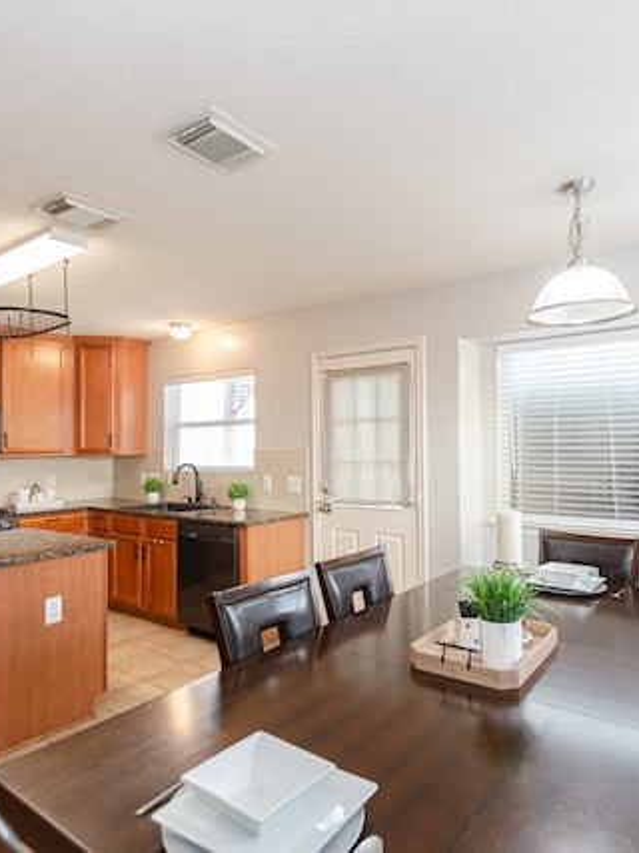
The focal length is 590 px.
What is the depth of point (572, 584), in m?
2.402
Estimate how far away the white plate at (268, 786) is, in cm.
94.3
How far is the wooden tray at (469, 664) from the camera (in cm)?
153.7
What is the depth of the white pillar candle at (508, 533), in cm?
226.6
